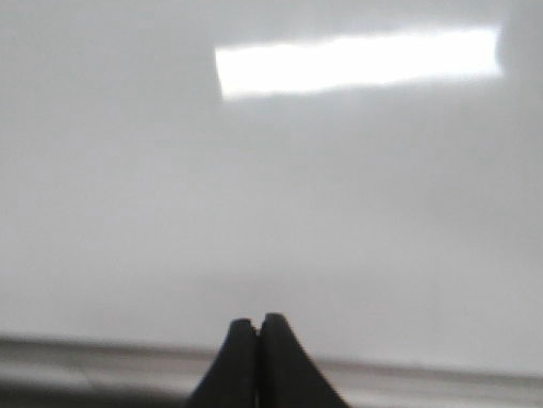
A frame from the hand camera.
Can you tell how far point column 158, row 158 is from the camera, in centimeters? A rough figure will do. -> 25
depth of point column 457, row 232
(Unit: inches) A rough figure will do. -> 9
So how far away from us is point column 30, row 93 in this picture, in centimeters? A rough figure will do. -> 26
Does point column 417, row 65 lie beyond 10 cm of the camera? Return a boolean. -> true
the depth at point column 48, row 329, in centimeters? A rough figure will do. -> 24
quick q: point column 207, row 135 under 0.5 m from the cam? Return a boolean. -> true
